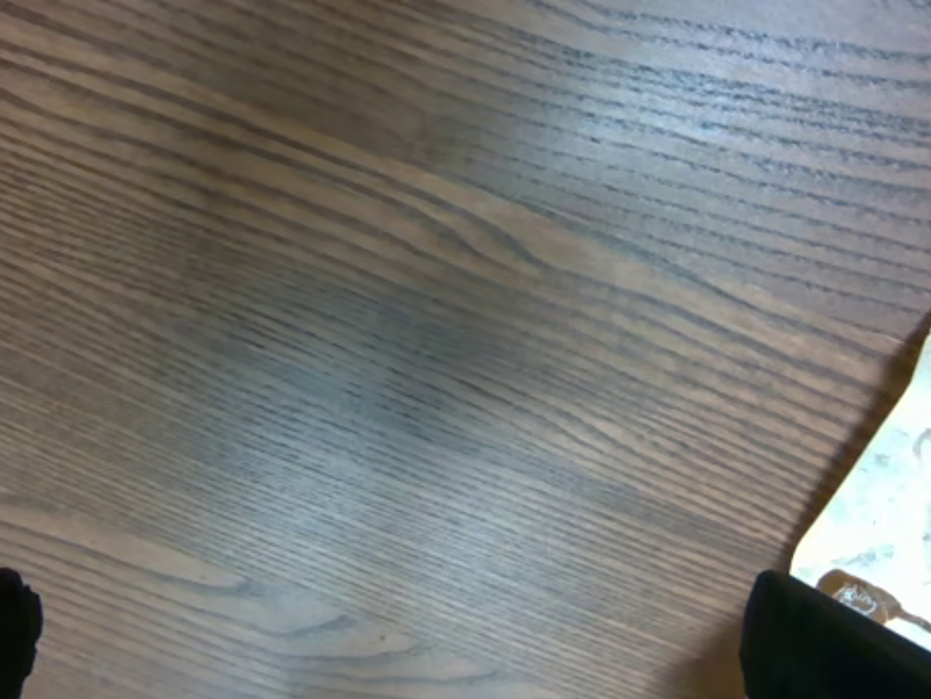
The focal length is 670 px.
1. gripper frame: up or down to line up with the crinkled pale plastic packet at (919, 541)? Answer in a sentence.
For pointing at the crinkled pale plastic packet at (919, 541), the required vertical shift in the end effector's frame is down.
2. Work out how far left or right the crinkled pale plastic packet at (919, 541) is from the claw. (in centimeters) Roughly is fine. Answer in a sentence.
Laterally, the crinkled pale plastic packet at (919, 541) lies away from the gripper tips by 16 centimeters to the right.
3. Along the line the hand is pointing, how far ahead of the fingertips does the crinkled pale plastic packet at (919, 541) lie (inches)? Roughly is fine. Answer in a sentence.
Ignoring sideways offset, the crinkled pale plastic packet at (919, 541) is ahead of the fingertips along the gripper's pointing direction by 3 inches.
